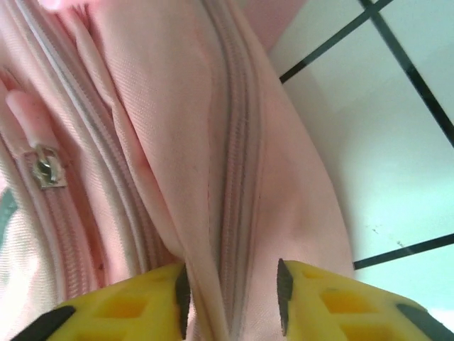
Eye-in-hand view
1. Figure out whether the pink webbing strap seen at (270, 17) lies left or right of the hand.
Right, I think.
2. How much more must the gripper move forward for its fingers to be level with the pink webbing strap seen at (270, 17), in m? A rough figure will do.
Estimated 0.09 m.
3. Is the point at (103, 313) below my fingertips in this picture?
Yes.
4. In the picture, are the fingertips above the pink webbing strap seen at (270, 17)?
No.
